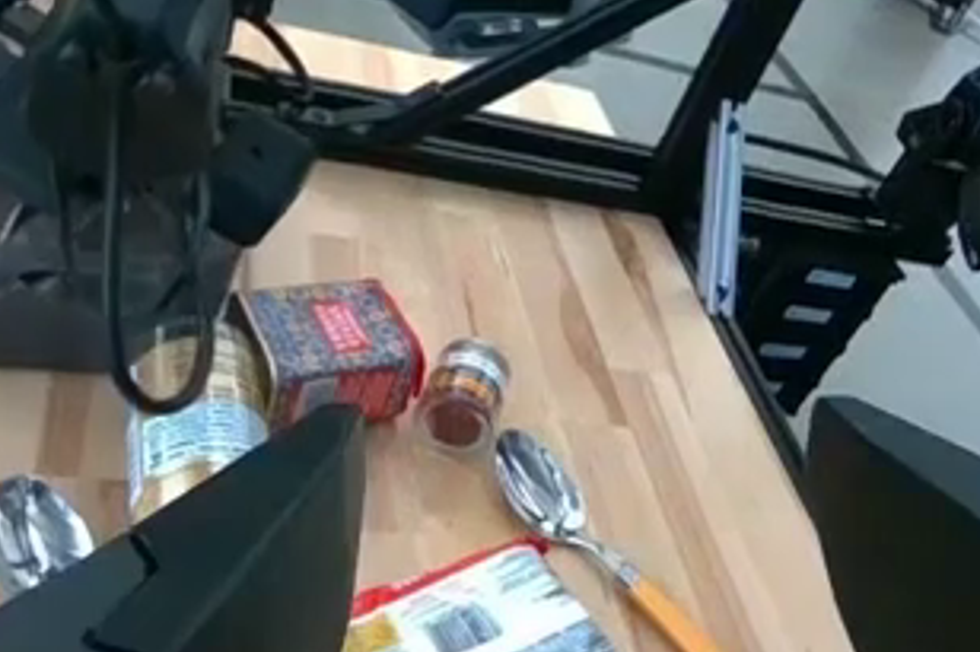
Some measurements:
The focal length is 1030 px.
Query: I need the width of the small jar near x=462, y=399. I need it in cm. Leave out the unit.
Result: 3.9
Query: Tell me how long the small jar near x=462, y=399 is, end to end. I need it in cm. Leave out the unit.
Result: 5.7
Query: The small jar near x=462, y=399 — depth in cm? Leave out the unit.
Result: 52.0
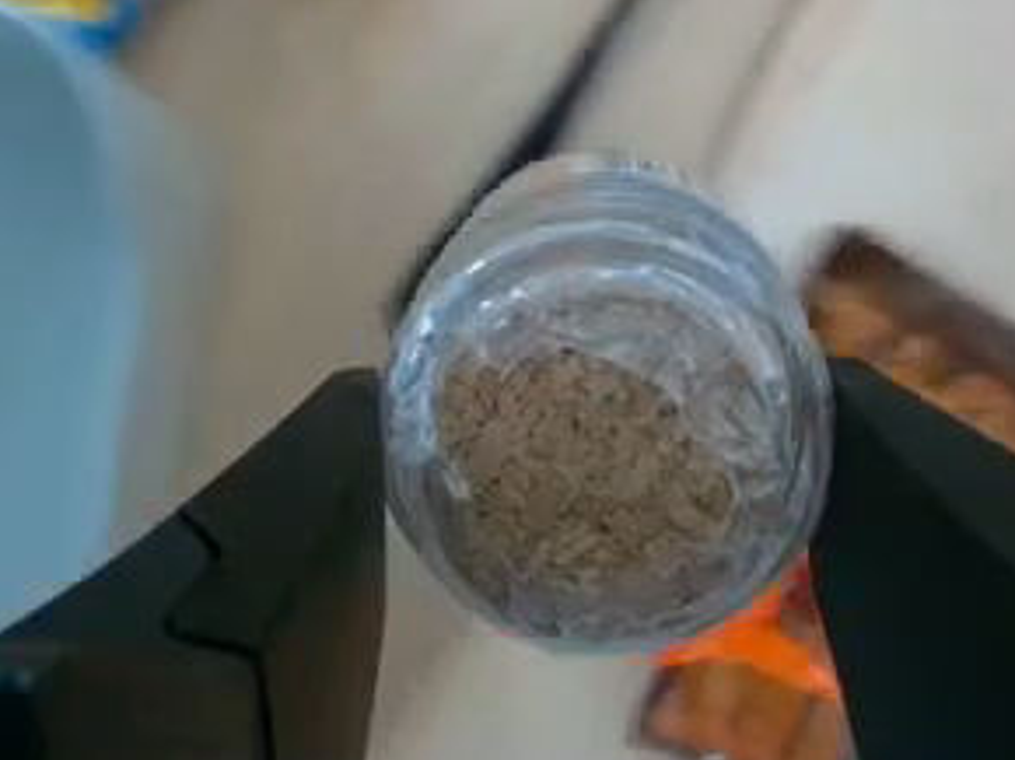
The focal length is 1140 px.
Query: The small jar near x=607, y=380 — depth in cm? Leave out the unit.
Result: 8.7
